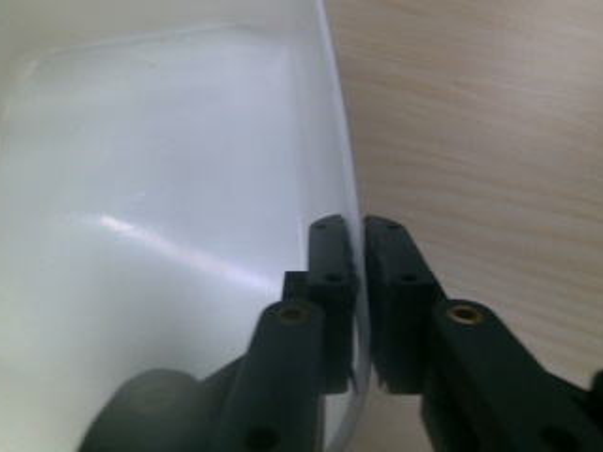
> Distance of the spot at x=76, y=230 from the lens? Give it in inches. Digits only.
8.6
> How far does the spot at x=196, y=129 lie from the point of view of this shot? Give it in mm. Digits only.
237
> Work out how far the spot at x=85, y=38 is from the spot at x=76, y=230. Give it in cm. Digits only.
14.0
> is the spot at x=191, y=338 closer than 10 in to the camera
Yes
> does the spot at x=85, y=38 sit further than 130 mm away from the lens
Yes
